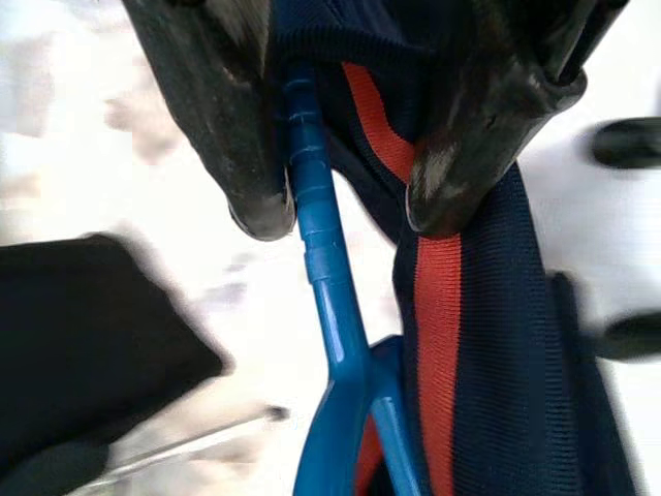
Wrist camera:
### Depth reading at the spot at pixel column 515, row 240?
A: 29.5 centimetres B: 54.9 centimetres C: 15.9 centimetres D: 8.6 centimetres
D: 8.6 centimetres

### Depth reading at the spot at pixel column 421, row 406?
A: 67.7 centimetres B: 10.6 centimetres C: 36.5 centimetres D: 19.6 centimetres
B: 10.6 centimetres

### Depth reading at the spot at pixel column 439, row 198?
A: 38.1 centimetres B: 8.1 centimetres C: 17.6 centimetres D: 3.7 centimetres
B: 8.1 centimetres

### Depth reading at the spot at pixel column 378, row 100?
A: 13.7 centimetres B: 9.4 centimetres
B: 9.4 centimetres

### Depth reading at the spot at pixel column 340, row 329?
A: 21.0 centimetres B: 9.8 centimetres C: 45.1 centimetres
B: 9.8 centimetres

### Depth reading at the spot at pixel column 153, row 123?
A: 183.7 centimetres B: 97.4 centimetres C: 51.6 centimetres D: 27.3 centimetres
B: 97.4 centimetres

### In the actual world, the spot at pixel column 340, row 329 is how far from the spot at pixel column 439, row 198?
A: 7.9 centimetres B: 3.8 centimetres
B: 3.8 centimetres

